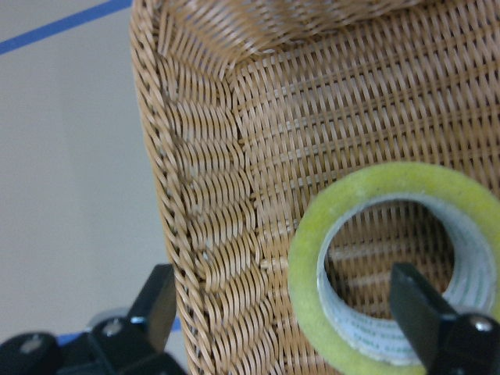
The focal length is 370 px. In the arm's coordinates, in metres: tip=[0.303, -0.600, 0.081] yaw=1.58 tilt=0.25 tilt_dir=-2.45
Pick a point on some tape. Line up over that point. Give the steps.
Tape: pixel (360, 344)
Spot straight below the gripper: (287, 263)
Offset right in the picture: about 0.035 m
Offset up in the picture: about -0.039 m
Picture right, in the arm's axes = (cos(yaw), sin(yaw)) = (cos(1.58), sin(1.58)) = (-0.009, 1.000)
Picture up, in the arm's axes = (-sin(yaw), cos(yaw)) = (-1.000, -0.009)
Move = offset right * picture right + offset up * picture up = 0.035 * (-0.009, 1.000) + (-0.039) * (-1.000, -0.009) = (0.039, 0.035) m
Target = tip + move = (0.303, -0.600) + (0.039, 0.035) = (0.342, -0.565) m
Length of the move = sqrt(0.039^2 + 0.035^2) = 0.052 m
Lined up already (within 0.02 m)? 0.052 >= 0.02, so no
